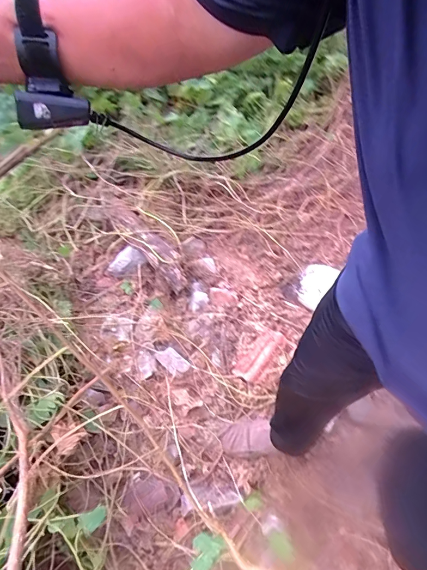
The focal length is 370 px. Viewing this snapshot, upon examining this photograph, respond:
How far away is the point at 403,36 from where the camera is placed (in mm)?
196

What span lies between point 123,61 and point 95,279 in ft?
3.67

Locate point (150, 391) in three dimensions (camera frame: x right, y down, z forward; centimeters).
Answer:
(-19.2, 32.2, 111.3)

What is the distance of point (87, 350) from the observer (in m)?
1.19

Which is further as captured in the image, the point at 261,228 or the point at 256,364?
the point at 261,228

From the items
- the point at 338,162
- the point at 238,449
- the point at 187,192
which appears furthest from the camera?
the point at 338,162

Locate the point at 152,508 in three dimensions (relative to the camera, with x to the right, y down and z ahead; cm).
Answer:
(-15.9, 58.4, 96.4)

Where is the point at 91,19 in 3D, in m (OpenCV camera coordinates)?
(-0.113, -0.247, 0.343)

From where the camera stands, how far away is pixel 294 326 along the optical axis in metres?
1.24

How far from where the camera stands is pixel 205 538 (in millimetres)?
968

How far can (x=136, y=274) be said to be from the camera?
1.36 metres

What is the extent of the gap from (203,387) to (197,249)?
56.0 cm

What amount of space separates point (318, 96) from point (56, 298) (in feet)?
5.07

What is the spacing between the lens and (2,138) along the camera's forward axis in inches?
57.41

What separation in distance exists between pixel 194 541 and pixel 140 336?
59.6 cm

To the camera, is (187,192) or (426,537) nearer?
(426,537)

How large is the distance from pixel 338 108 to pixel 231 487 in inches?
65.70

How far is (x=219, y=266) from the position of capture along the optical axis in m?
1.42

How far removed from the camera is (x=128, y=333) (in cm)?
123.0

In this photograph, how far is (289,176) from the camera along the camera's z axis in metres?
1.62

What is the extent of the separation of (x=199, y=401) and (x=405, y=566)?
1.953 feet

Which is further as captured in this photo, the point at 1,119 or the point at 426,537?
the point at 1,119

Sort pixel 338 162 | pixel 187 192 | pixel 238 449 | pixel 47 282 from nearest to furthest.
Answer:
pixel 238 449
pixel 47 282
pixel 187 192
pixel 338 162
